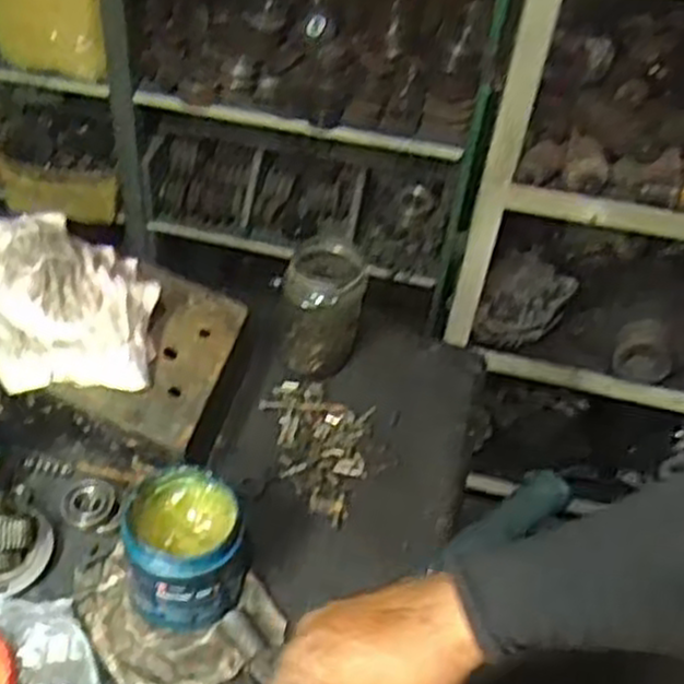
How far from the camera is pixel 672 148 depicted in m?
1.275

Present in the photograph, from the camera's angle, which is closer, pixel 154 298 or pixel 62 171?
pixel 154 298

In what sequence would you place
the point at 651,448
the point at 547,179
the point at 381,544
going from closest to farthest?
the point at 381,544 < the point at 547,179 < the point at 651,448

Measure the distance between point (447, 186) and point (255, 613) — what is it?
1.148 metres

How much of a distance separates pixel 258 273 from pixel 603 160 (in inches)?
33.00

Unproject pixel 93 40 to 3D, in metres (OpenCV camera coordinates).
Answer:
(-0.439, -0.527, 1.505)

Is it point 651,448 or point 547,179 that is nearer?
point 547,179

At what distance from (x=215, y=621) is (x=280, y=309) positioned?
0.354 metres

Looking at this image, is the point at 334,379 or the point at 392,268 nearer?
the point at 334,379

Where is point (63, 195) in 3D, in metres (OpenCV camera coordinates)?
(-0.555, -0.292, 1.677)

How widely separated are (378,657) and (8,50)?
1.454m

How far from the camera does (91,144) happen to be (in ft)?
5.659

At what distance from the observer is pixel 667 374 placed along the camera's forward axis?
1.457 metres

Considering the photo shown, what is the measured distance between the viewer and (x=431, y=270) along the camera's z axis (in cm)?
166.4

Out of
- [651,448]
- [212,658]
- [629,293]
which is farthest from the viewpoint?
[651,448]

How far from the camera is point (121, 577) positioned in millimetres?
680

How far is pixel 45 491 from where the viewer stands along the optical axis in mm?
757

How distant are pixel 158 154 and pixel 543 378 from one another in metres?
0.846

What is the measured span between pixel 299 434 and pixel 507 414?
907 mm

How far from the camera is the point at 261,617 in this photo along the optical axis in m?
0.680

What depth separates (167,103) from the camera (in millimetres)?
1546

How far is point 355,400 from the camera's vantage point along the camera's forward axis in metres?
0.855

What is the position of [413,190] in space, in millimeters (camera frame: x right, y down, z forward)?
(126, -278, 1652)
